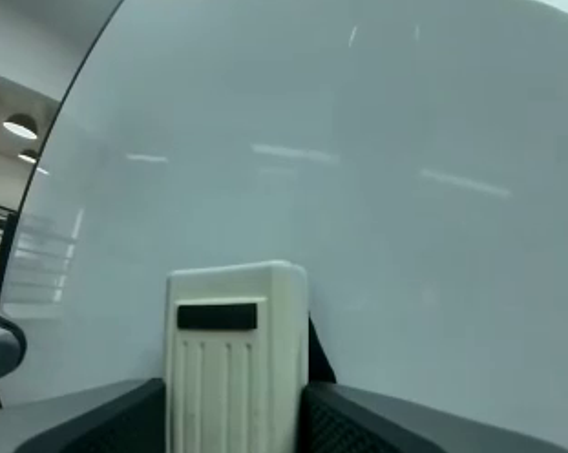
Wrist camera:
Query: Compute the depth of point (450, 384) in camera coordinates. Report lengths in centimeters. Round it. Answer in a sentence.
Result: In camera coordinates, point (450, 384) has a depth of 9 cm.
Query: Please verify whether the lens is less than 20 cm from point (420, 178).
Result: yes
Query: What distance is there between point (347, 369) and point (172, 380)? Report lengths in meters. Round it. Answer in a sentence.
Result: Between point (347, 369) and point (172, 380), the distance is 0.08 m.
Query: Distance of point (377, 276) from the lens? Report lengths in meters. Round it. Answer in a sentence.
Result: The camera is separated from point (377, 276) by 0.12 m.
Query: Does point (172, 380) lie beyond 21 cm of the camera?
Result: no
